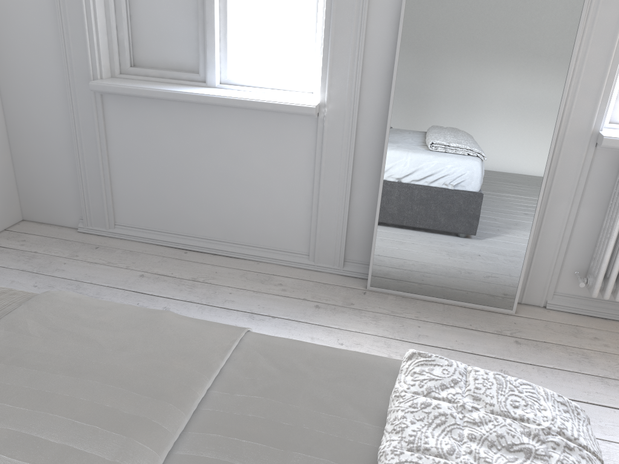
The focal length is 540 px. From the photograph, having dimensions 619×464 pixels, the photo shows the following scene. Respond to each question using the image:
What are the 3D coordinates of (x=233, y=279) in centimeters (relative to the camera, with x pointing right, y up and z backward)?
(-36, -23, -254)

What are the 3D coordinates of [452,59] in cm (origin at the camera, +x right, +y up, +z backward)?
(56, 67, -212)

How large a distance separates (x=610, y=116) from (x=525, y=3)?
61 cm

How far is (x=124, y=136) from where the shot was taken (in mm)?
2653

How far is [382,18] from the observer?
217 centimetres

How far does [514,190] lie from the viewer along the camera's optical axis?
87.6 inches

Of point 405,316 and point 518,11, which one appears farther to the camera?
point 405,316

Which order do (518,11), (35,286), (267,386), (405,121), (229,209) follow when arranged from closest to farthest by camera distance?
1. (267,386)
2. (518,11)
3. (405,121)
4. (35,286)
5. (229,209)

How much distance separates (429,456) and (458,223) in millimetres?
1572

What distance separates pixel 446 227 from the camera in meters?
2.34

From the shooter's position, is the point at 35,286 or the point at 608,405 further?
the point at 35,286

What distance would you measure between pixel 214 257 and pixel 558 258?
162cm

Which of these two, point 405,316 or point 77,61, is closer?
point 405,316

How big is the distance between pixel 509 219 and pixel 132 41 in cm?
195

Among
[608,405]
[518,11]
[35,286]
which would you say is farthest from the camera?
[35,286]

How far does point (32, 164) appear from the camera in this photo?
2.84 m

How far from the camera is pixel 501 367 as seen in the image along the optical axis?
205cm

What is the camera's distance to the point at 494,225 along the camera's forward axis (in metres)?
2.29

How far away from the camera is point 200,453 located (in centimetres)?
92

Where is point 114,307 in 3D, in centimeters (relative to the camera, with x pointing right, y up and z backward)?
(-48, -19, -131)

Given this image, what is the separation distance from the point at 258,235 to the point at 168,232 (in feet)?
1.61

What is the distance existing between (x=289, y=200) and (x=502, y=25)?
3.88ft

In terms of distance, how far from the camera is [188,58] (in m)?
2.58
